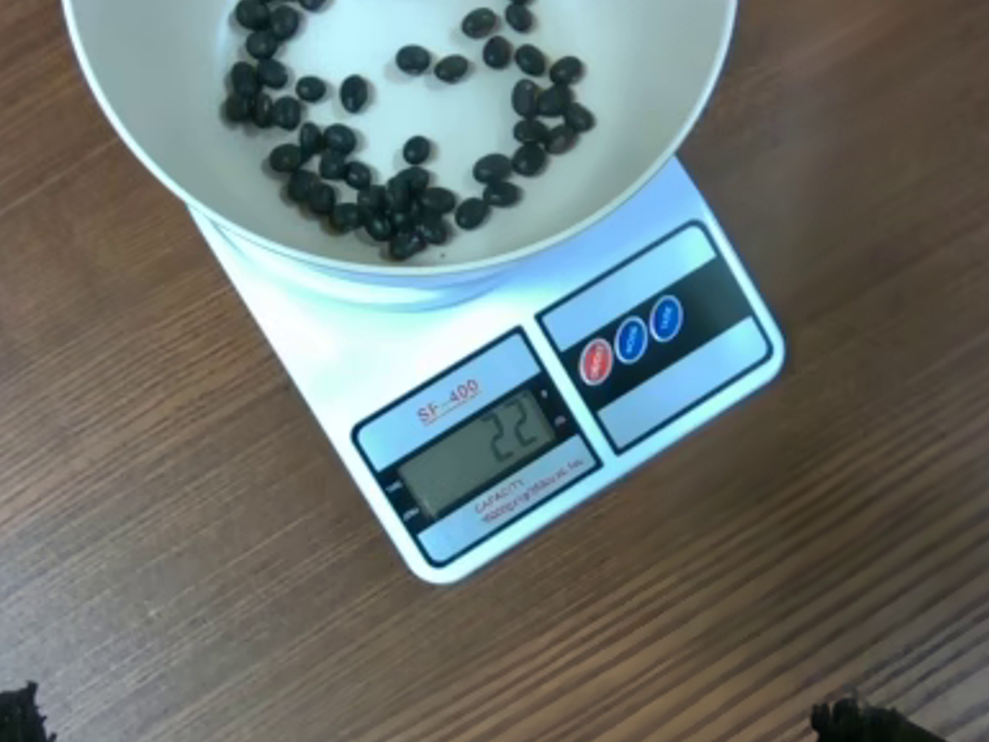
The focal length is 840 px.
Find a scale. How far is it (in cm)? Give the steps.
Location: (499, 391)
Edges: (314, 409), (690, 178)
Span in pixels = sqrt((690 - 314)^2 + (409 - 178)^2) = 441 px
Real span ≈ 15.0 cm
Depth = focal length * real span / span in pixels = 840 * 15.0 / 441 = 28.6 cm
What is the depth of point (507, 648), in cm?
29.4
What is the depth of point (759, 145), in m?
0.313
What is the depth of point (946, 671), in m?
0.302
